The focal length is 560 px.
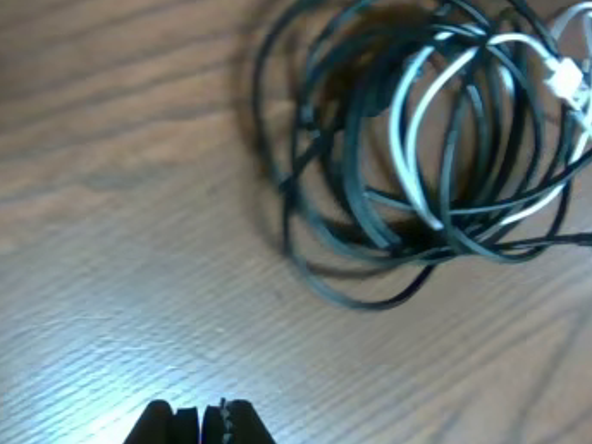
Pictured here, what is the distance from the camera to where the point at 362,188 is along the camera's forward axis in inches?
10.42

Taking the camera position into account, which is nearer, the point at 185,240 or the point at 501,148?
the point at 185,240

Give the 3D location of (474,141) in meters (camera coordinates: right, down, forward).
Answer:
(0.091, -0.042, 0.312)

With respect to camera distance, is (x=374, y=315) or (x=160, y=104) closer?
(x=160, y=104)

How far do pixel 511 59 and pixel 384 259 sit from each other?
4.79 inches

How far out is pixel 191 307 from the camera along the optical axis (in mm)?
236

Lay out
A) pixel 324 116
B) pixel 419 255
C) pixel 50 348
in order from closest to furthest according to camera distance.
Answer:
pixel 50 348
pixel 324 116
pixel 419 255

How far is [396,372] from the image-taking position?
11.44 inches

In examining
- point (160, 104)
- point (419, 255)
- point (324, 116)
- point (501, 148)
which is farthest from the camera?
point (501, 148)

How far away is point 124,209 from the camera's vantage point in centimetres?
22.1

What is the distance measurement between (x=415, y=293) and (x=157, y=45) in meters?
0.174

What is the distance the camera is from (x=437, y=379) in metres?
0.304

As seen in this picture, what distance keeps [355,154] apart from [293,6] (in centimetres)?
7.3

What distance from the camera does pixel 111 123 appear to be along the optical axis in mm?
218

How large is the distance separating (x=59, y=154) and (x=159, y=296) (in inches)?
2.80

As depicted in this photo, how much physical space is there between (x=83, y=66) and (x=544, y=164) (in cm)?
25.4

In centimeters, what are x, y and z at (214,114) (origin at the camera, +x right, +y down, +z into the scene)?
(-3.6, -4.6, 23.9)

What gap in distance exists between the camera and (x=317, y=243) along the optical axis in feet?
0.873

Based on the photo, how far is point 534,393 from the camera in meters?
0.338

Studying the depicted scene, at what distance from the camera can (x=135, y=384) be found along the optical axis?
0.224m

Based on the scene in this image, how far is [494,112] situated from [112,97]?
200 mm

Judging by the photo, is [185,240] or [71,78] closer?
[71,78]

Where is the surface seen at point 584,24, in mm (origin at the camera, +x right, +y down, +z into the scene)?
(160, -112, 349)
